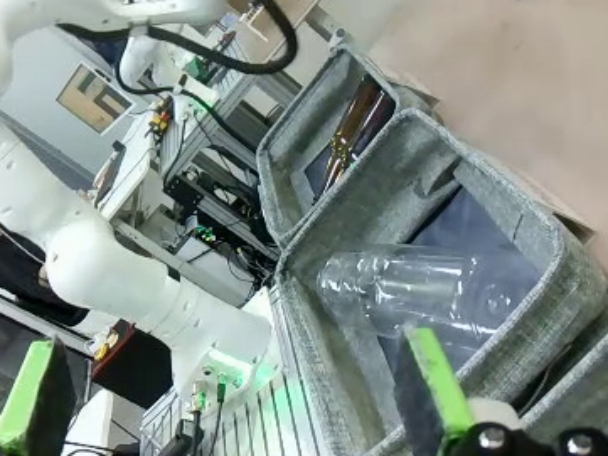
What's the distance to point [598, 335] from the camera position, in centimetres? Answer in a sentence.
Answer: The camera sees point [598, 335] at a depth of 38.4cm.
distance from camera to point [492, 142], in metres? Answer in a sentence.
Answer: Point [492, 142] sits 0.619m from the camera.
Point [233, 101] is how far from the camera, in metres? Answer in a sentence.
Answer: The range from the camera to point [233, 101] is 2.221m.
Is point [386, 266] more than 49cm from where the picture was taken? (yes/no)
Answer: yes
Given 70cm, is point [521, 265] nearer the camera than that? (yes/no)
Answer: yes
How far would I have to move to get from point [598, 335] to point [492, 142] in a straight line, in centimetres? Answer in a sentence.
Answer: Measured in 3D, the distance from point [598, 335] to point [492, 142] is 28.5cm.
